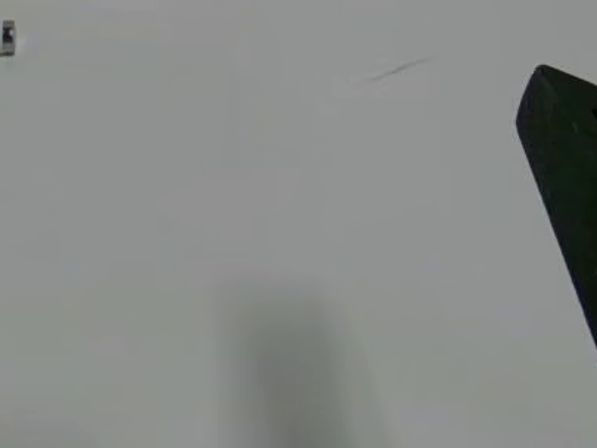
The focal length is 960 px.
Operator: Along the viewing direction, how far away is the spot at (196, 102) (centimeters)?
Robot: It's 26.5 centimeters away.
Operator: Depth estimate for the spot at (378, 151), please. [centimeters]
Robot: 26.2 centimeters, roughly.
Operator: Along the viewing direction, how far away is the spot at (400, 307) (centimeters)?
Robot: That's 23.1 centimeters.
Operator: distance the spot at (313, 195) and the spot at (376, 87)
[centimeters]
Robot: approx 4.5 centimeters
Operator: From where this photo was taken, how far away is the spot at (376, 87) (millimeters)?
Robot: Maybe 277 millimeters.
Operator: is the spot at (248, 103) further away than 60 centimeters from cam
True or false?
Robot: False
